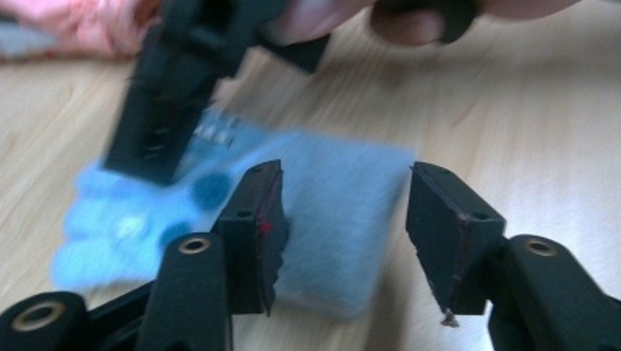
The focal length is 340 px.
point <510, 197> depth - 128mm
farther one between point <58, 44> and the small blue glove at <328, 225> - Point <58, 44>
more remote of point <75, 67> and point <133, 253> - Point <75, 67>
point <392, 234> depth value - 125mm
